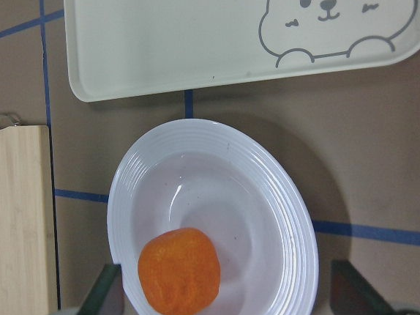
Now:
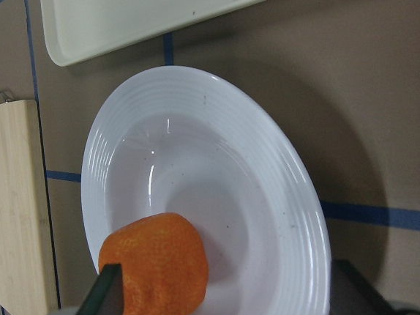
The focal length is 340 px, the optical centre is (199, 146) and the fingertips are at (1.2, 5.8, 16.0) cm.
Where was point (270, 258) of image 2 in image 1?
[270, 262]
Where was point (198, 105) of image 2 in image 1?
[222, 149]
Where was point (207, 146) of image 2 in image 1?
[221, 177]
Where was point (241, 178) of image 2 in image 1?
[249, 202]
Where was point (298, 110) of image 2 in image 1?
[292, 155]
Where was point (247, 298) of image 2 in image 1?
[250, 293]
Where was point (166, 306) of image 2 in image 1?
[196, 298]
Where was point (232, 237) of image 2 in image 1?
[238, 246]
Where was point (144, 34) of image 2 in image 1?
[169, 87]
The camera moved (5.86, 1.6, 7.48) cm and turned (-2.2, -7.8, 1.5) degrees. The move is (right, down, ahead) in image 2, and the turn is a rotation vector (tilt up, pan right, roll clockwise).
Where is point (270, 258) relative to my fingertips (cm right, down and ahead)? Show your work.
Same point in image 1: (270, 262)
Lens distortion: small
With the camera's turn undone = (270, 262) rotated by (2.2, 7.8, -1.5) degrees = (322, 249)
Disparity in x = 322 − 270 = 52 px
Pixels from centre = 322 − 199 = 123 px
Depth = (focal length × move right − pixels from centre × move ahead) ÷ disparity = (340 × 5.86 − 123 × 7.48) ÷ 52 = (1992.4 − 920.04) ÷ 52 = 1072.36 ÷ 52 = 20.6 cm
Right of the camera = (x − centre x) × depth ÷ focal length = (270 − 199) × 20.6 ÷ 340 = 4.3 cm
Down from the camera = (y − centre y) × depth ÷ focal length = (258 − 146) × 20.6 ÷ 340 = 6.8 cm
From the fingertips = (right, down, depth) − fingertips = (4.3, 6.8, 20.6) − (1.2, 5.8, 16.0) = (3.1, 1.0, 4.6) cm
Would closing now pinch that exact spot? no
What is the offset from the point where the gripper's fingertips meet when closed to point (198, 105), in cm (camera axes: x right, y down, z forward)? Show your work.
Same point in image 1: (222, 149)
Lens distortion: small
With the camera's turn undone = (222, 149) rotated by (2.2, 7.8, -1.5) degrees = (269, 135)
Disparity in x = 269 − 198 = 71 px
Pixels from centre = 269 − 199 = 70 px
Depth = (focal length × move right − pixels from centre × move ahead) ÷ disparity = (340 × 5.86 − 70 × 7.48) ÷ 71 = (1992.4 − 523.6) ÷ 71 = 1468.8 ÷ 71 = 20.7 cm
Right of the camera = (x − centre x) × depth ÷ focal length = (198 − 199) × 20.7 ÷ 340 = -0.1 cm
Down from the camera = (y − centre y) × depth ÷ focal length = (105 − 146) × 20.7 ÷ 340 = -2.5 cm
From the fingertips = (right, down, depth) − fingertips = (-0.1, -2.5, 20.7) − (1.2, 5.8, 16.0) = (-1.3, -8.3, 4.7) cm
Would closing now pinch that exact spot? no
